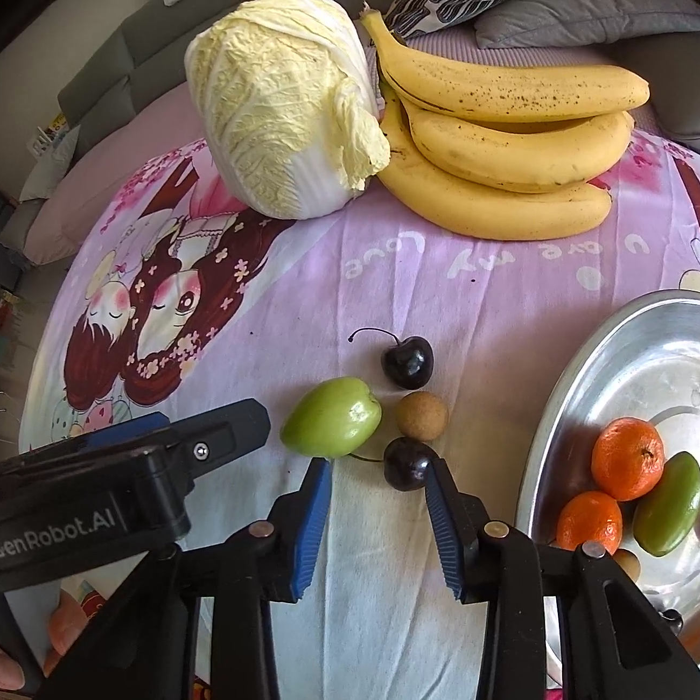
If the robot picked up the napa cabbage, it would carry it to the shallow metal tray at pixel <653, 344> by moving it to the right in the frame.
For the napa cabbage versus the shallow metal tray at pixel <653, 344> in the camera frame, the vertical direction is up.
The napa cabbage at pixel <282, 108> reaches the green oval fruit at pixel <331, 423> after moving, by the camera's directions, 2.4 centimeters right, 15.3 centimeters down and 4.2 centimeters forward.
